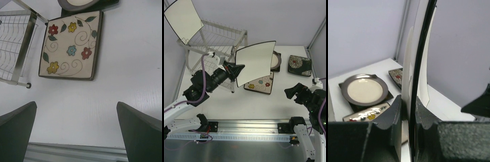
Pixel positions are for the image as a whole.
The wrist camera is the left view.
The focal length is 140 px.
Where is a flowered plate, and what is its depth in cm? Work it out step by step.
Position in the image: (71, 44)
Edges: (66, 79), (74, 14)
Size in the image = √((74 − 66)² + (79 − 14)²) = 65 px
Physical size ≈ 21.0 cm
Depth = focal length × physical size ÷ size in the image = 140 × 21.0 ÷ 65 = 45.2 cm
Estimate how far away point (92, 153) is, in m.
0.38
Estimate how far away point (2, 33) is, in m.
0.71
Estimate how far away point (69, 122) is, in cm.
43.2
